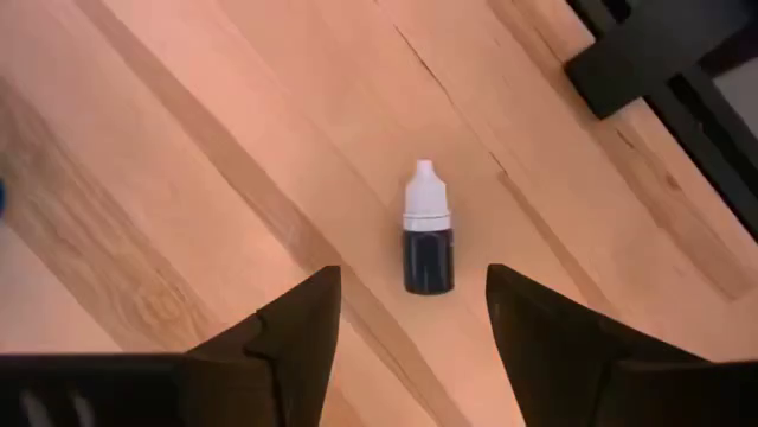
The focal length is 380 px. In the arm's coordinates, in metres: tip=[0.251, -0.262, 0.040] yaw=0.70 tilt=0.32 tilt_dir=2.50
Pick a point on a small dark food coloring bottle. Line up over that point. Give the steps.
Small dark food coloring bottle: at (428, 233)
Going straight down, the gripper lands at: (416, 266)
Error right in the image ≈ 0.005 m
Error up in the image ≈ 0.013 m
Image right, in the arm's axes = (cos(yaw), sin(yaw)) = (cos(0.70), sin(0.70)) = (0.765, 0.644)
Image up, in the arm's axes = (-sin(yaw), cos(yaw)) = (-0.644, 0.765)
Move = error right * image right + error up * image up = 0.005 * (0.765, 0.644) + 0.013 * (-0.644, 0.765) = (-0.005, 0.013) m
New position = tip + move = (0.251, -0.262) + (-0.005, 0.013) = (0.246, -0.249) m
Length of the move = sqrt((-0.005)^2 + 0.013^2) = 0.014 m
Lined up before moving (within 0.02 m)? 0.014 < 0.02, so yes
